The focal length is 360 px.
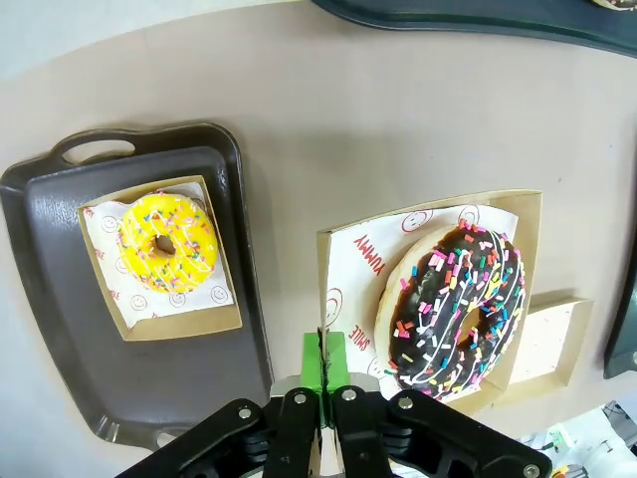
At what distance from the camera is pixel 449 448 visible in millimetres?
79

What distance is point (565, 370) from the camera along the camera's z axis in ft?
1.358

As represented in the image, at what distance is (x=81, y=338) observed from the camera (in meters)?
0.367

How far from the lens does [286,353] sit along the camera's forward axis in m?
0.380

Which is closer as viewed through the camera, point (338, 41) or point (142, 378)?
point (338, 41)

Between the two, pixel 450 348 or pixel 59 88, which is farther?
pixel 59 88

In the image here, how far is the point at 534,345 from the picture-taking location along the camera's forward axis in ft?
1.296

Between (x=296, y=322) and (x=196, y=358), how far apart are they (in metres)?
0.123

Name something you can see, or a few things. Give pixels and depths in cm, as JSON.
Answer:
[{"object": "yellow donut", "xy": [167, 242], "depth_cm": 30.1}, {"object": "cardboard box", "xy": [348, 289], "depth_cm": 14.8}]

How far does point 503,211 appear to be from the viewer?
0.547ft

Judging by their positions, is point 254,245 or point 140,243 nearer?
point 140,243

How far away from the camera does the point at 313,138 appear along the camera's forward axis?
30.9cm

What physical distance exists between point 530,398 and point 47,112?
0.682m

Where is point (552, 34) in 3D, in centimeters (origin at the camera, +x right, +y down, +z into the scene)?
(24.7, -21.9, 27.3)

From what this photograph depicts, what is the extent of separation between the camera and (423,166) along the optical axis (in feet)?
1.051

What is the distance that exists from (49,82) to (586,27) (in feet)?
1.933

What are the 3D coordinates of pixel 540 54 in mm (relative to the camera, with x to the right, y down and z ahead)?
(230, -195, 284)

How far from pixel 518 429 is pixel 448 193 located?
16.13 inches
